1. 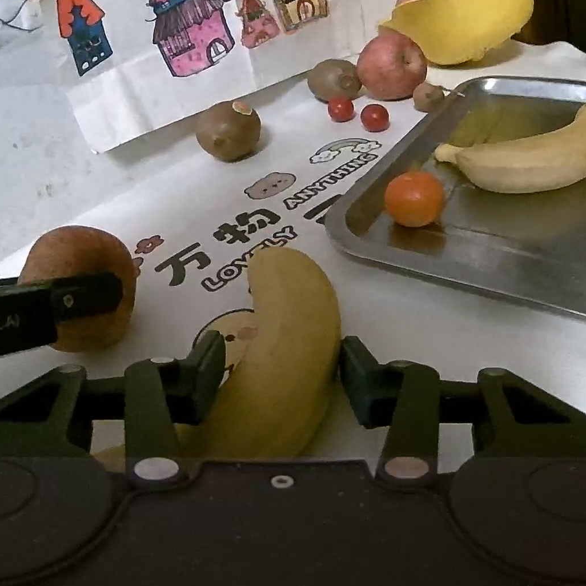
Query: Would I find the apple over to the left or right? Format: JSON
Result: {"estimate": "right"}
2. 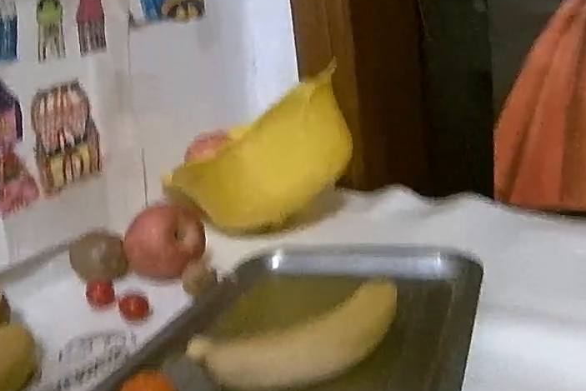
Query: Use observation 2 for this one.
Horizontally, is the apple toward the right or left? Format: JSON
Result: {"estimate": "left"}
